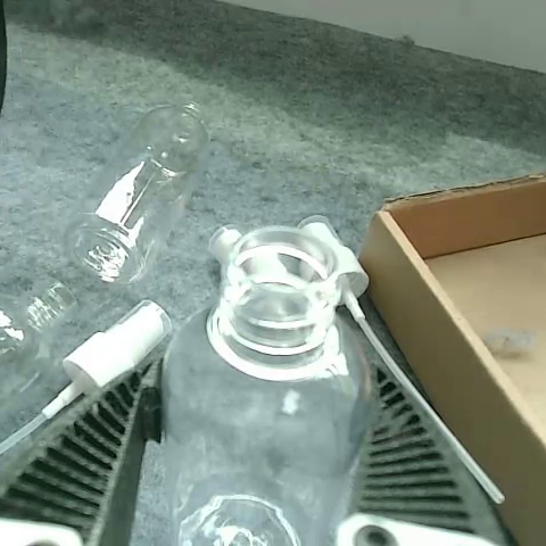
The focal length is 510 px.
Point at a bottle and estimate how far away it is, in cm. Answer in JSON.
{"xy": [267, 386], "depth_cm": 10.3}
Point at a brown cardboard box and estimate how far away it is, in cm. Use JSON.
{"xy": [465, 264], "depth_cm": 24.7}
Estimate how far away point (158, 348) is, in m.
0.209
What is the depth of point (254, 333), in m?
0.100
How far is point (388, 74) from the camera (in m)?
0.355
